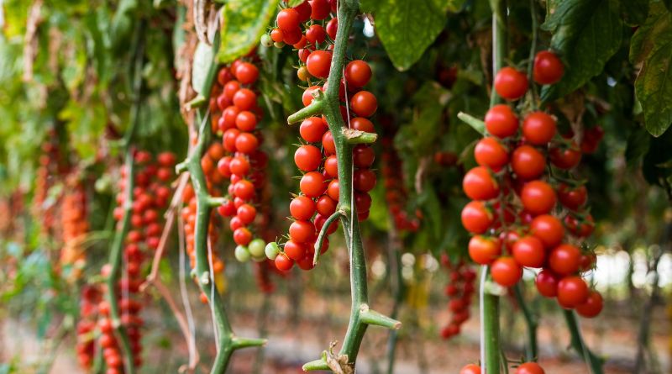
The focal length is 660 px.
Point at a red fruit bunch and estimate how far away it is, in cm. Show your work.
Position in the image: (530, 201)
Opposite edges: (502, 70), (563, 307)
Size in pixels = sqrt((563 - 502)**2 + (307 - 70)**2) = 245 px
Physical size ~ 21.0 cm
Distance = focal length * physical size / size in pixels = 660 * 21.0 / 245 = 56.6 cm
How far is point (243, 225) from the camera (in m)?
0.817
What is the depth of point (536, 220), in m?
0.562
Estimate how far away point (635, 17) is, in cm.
69.7
